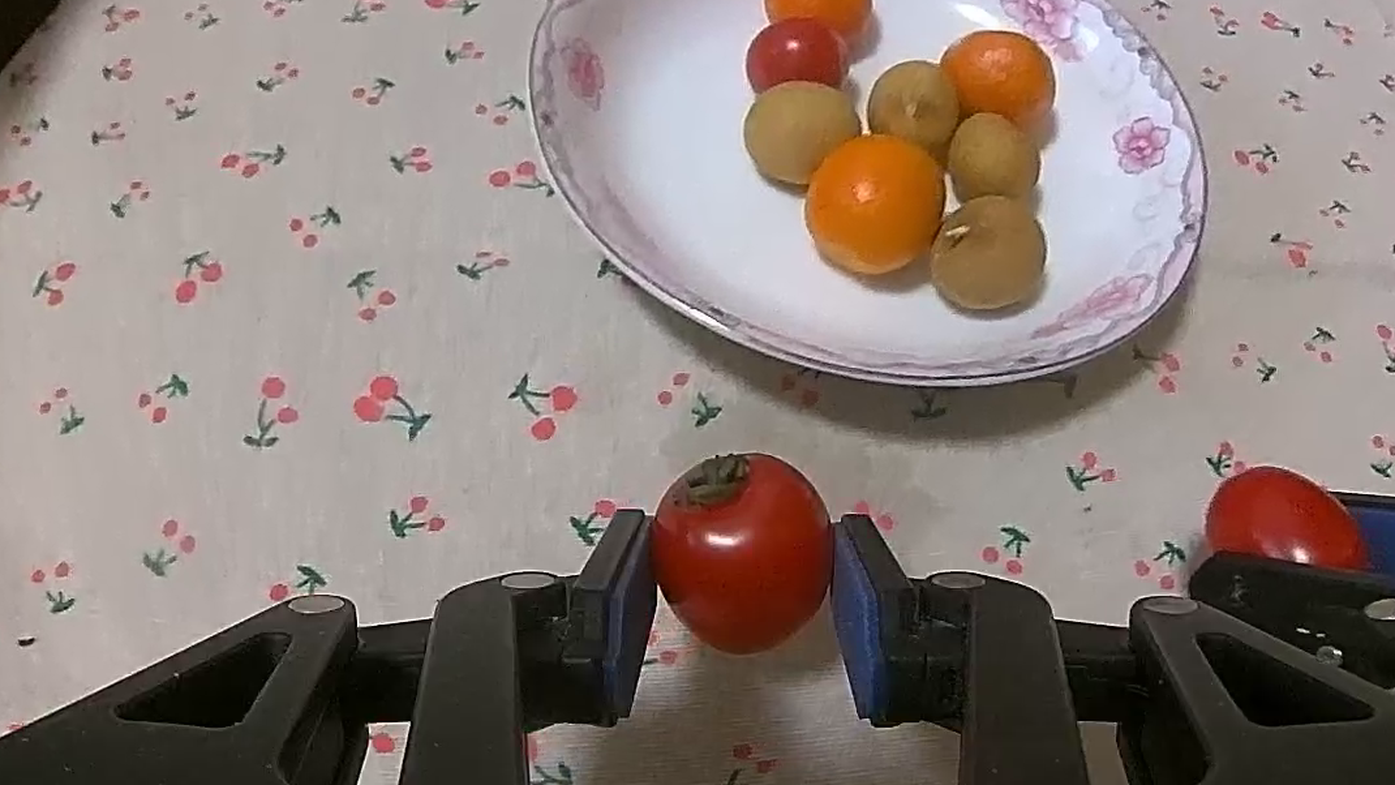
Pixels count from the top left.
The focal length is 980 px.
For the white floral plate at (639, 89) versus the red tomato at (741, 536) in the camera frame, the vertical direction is up.
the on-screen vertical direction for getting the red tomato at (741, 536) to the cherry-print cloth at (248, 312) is up
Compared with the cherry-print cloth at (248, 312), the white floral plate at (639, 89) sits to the right in the photo.
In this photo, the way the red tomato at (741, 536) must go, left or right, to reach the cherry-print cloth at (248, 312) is left.
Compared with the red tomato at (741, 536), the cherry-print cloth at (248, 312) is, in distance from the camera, farther.
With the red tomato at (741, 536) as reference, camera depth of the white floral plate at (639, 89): farther.
